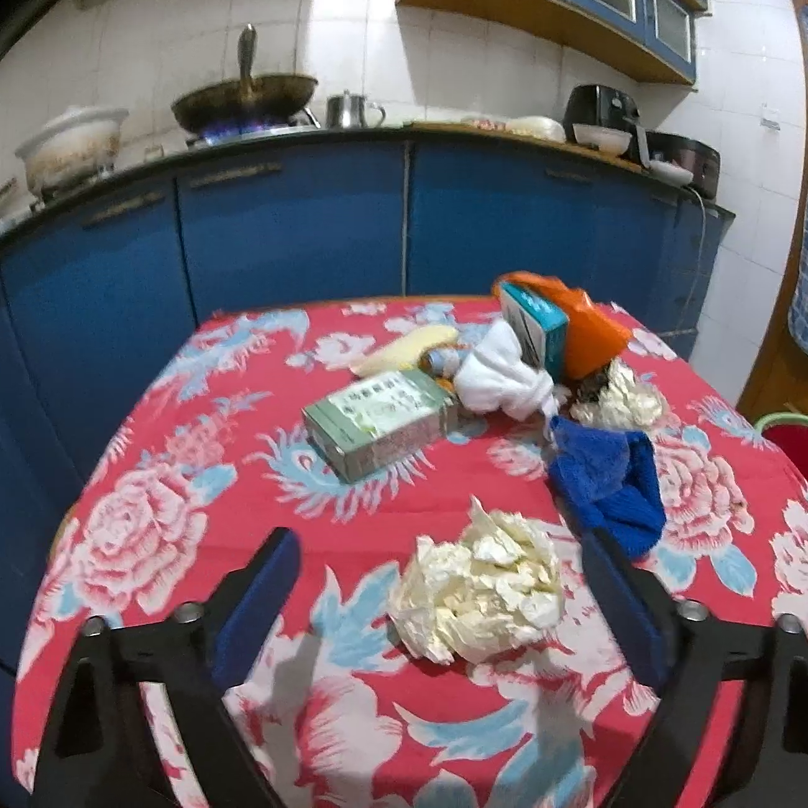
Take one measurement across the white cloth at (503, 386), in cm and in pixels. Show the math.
Physical span ~ 5.8 cm
Opposite edges: (472, 346), (528, 418)
Span in pixels = sqrt((528 - 472)**2 + (418 - 346)**2) = 91 px
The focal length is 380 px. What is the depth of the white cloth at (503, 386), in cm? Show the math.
Distance = focal length * physical span / span in pixels = 380 * 5.8 / 91 = 24.2 cm
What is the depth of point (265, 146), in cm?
42.0
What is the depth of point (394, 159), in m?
0.525
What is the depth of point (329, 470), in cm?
22.8
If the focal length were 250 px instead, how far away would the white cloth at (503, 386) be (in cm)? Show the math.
Distance = focal length * physical span / span in pixels = 250 * 5.8 / 91 = 15.9 cm
